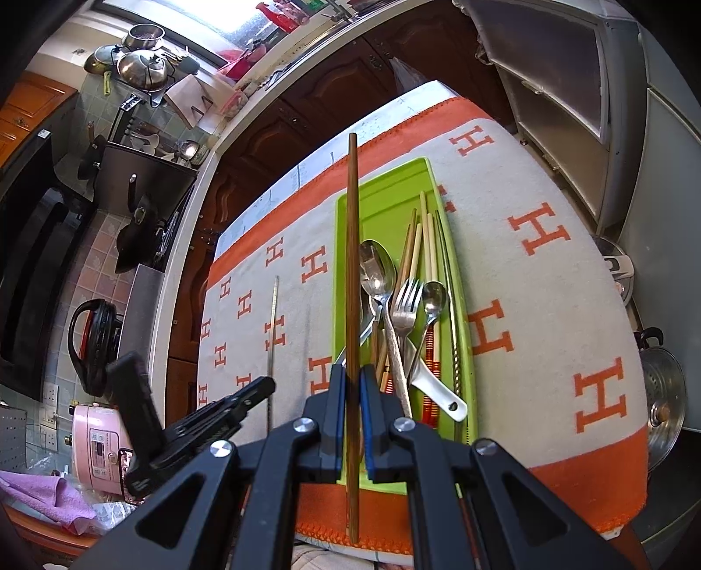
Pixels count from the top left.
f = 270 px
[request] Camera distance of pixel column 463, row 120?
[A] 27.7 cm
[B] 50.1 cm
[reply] A
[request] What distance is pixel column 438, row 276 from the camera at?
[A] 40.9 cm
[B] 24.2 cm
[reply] B
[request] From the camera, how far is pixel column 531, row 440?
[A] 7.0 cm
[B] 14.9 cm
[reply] B
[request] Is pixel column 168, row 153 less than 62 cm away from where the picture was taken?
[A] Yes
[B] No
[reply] B
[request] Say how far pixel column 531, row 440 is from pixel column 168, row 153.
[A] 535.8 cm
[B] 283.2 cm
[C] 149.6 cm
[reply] C
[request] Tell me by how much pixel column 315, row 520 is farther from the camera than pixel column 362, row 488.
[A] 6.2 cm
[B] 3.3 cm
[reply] A
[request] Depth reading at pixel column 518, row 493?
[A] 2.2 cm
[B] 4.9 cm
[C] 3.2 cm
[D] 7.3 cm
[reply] B
